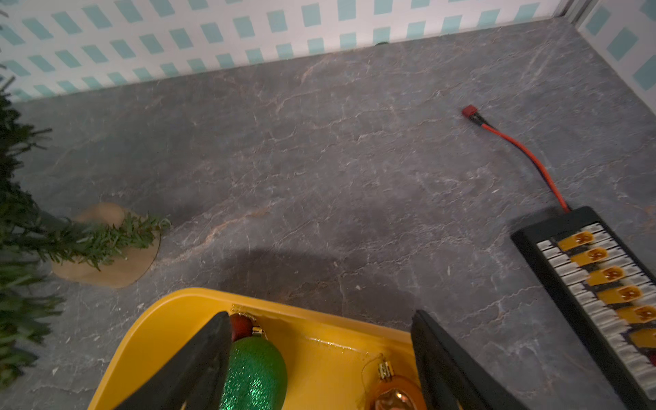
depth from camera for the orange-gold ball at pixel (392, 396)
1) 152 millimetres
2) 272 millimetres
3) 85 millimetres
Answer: 1
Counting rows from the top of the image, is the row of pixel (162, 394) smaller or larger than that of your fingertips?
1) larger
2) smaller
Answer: 1
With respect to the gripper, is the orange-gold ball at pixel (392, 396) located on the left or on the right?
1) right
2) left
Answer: 1
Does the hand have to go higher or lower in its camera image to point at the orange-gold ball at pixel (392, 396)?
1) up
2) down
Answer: 2
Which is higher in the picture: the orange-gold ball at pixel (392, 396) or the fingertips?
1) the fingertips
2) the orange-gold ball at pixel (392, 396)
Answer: 1
